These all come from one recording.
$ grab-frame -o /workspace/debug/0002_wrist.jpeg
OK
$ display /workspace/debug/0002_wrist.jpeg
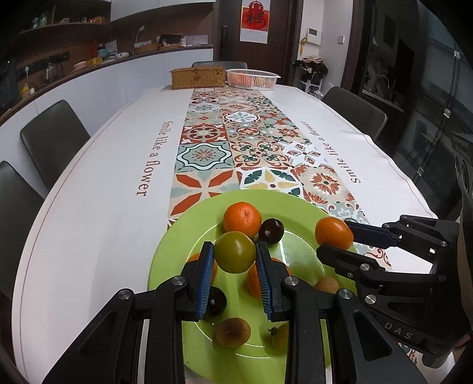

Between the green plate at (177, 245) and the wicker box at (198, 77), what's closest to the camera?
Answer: the green plate
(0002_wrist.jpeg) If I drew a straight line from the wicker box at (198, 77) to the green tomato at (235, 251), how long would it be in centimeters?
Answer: 83.6 centimetres
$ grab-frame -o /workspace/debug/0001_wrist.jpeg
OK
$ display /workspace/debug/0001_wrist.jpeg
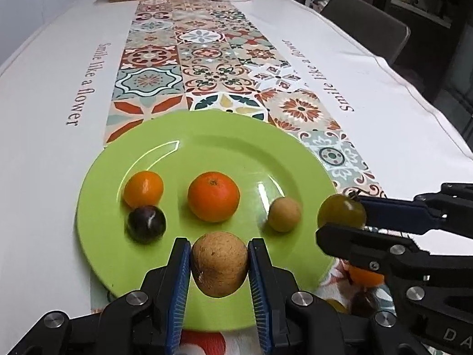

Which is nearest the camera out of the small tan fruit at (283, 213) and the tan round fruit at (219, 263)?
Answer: the tan round fruit
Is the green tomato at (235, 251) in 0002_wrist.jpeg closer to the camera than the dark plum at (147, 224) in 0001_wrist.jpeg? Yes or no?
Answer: yes
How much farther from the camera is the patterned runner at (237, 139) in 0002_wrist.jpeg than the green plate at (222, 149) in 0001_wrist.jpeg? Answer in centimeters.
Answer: 8.1 centimetres
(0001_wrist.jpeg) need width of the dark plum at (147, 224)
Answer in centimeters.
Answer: 3.0 centimetres
